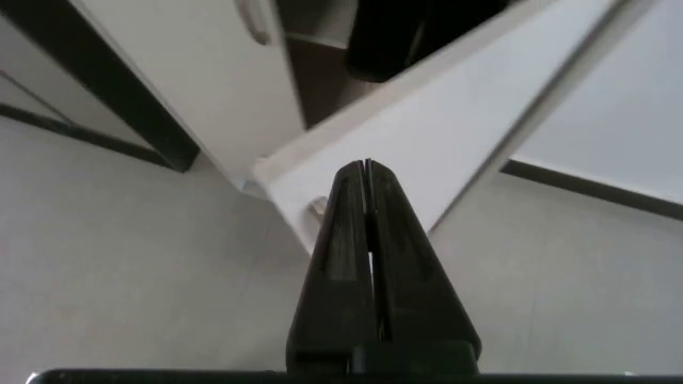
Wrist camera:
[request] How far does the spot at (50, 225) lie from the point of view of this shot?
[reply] 101.2 centimeters.
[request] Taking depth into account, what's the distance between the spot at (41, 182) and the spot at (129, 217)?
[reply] 33.0 centimeters.
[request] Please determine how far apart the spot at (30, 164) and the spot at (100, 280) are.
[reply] 46.9 centimeters.
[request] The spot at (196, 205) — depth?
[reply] 99.4 centimeters.
